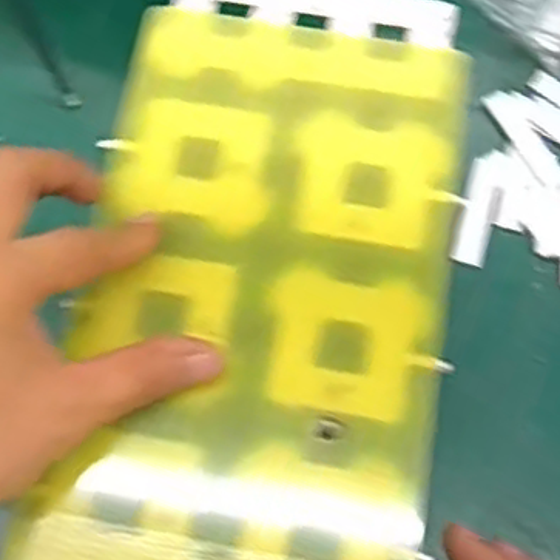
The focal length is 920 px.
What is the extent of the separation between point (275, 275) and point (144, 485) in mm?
91

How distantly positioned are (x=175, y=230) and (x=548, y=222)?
241 millimetres

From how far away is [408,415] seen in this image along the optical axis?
33.6 centimetres

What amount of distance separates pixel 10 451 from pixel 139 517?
0.053m

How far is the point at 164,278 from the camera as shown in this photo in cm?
35.5

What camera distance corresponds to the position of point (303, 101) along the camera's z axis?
1.248ft

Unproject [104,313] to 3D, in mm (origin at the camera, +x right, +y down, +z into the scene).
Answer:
(-66, 12, 349)

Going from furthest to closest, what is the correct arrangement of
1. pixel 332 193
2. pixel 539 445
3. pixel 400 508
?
pixel 539 445 > pixel 332 193 > pixel 400 508

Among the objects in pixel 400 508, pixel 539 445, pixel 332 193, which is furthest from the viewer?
pixel 539 445

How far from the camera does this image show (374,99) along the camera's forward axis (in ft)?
1.248

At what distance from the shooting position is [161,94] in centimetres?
37.9

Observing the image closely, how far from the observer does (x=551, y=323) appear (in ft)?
1.622

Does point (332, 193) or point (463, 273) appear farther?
point (463, 273)

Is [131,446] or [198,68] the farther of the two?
[198,68]

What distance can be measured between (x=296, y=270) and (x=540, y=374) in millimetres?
193

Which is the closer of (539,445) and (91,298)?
(91,298)

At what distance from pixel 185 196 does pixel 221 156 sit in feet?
0.074

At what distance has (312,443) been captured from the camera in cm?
33.4

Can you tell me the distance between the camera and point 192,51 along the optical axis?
0.385m

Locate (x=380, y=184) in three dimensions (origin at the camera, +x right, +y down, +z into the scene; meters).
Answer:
(0.040, -0.039, 0.367)

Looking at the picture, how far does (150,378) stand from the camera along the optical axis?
31.9cm

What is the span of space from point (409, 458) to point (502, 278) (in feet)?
0.649

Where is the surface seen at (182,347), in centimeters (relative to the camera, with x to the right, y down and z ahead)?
(-3.4, 2.3, 32.4)
